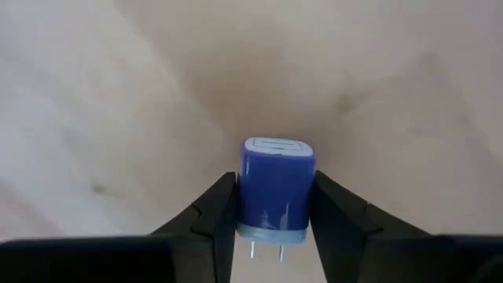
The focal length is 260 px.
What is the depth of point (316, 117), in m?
0.116
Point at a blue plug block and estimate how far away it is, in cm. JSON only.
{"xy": [274, 185], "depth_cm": 8.9}
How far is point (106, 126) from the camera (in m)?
0.114
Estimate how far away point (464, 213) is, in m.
0.128
